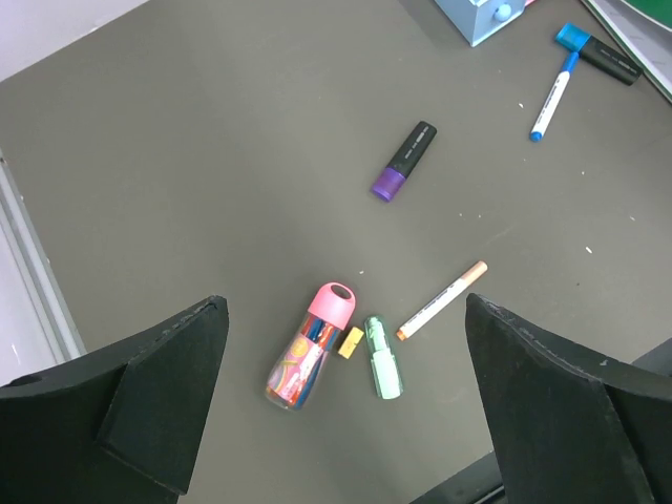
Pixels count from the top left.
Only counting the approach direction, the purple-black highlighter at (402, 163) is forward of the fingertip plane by 298 mm.
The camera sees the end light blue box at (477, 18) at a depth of 455 mm.
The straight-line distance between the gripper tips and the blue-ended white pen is 444 mm.
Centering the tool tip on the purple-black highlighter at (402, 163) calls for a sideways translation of 66 mm to the right.
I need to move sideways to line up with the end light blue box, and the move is 147 mm to the right.
